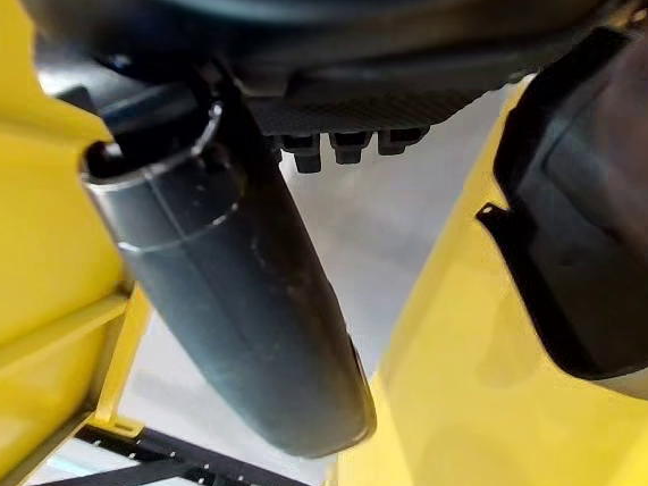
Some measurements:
The camera depth at pixel x=334, y=333 is 7.4 centimeters.
The distance between the camera and pixel x=634, y=470 comes out to 14.4 centimeters.
Depth-wise, pixel x=602, y=84 exceeds pixel x=276, y=325 by 10.3 centimeters.
The camera sees pixel x=394, y=109 at a depth of 6.8 centimeters.
The estimated depth of pixel x=552, y=250 from the camera is 17.2 centimeters.
The z-distance from the camera to pixel x=280, y=412 is 7.2 centimeters.
Measured point to point, pixel x=280, y=412 and pixel x=552, y=250 are 16.1 centimeters apart.
